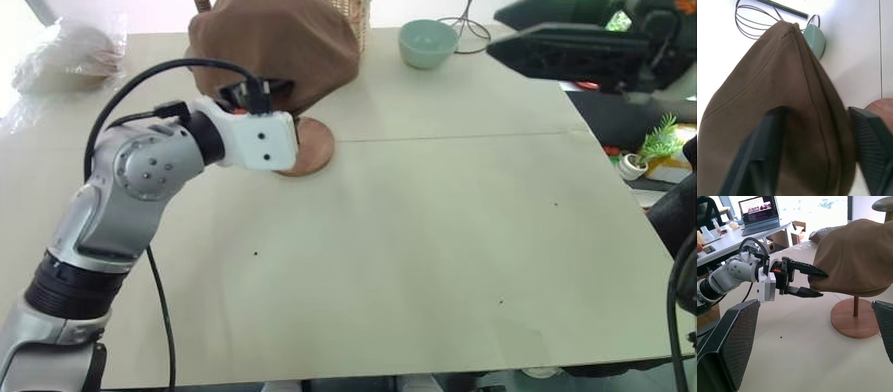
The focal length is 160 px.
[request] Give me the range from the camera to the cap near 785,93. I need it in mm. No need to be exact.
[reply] 101
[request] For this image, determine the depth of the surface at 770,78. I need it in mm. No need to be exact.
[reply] 108
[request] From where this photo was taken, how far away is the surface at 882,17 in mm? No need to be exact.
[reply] 309
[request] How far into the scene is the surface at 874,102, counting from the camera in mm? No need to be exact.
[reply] 279
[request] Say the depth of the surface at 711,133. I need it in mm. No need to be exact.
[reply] 128
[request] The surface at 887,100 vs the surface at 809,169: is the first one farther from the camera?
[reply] yes
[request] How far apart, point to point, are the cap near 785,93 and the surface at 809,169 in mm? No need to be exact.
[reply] 46
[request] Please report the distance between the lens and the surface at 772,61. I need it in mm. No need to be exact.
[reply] 107
